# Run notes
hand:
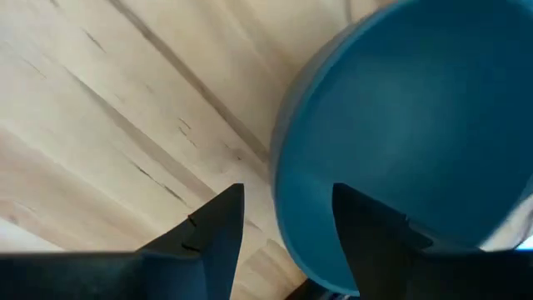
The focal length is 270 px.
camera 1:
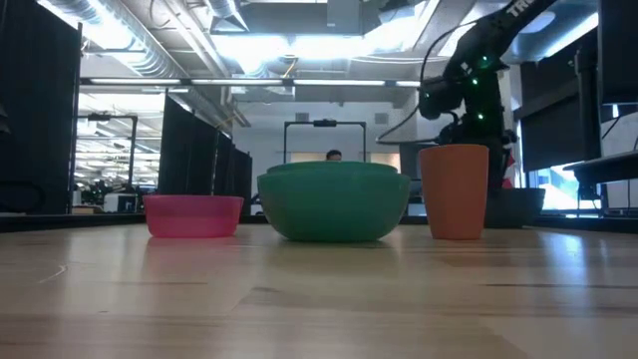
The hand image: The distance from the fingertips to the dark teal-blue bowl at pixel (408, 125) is 12 centimeters.
